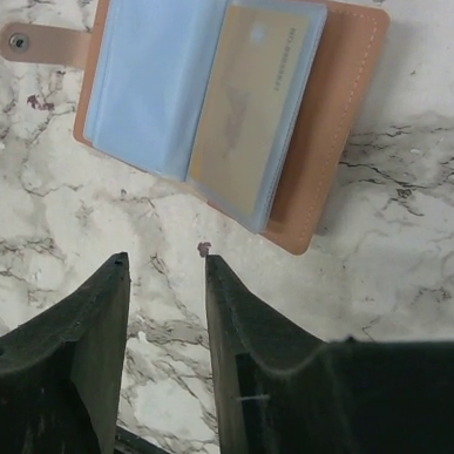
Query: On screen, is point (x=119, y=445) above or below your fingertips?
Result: below
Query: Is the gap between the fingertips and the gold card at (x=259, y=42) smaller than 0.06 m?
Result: nope
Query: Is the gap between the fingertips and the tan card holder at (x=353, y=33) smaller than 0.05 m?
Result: nope
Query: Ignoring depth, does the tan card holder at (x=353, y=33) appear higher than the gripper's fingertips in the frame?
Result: yep
